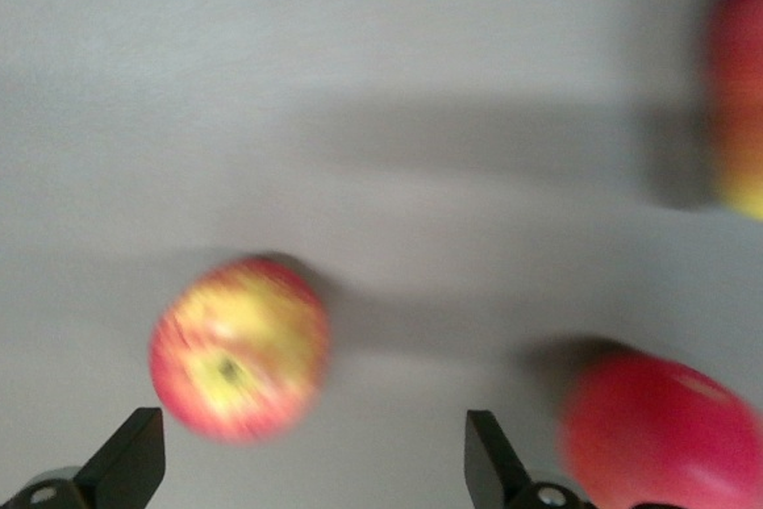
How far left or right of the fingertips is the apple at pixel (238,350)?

3 cm left.

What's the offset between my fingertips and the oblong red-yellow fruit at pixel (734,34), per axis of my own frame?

15 cm right, 14 cm up, 4 cm forward.

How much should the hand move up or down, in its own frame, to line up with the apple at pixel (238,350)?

2 cm up.

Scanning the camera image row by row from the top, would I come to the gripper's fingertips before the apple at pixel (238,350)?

No.

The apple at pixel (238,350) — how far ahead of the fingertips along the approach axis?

3 cm.

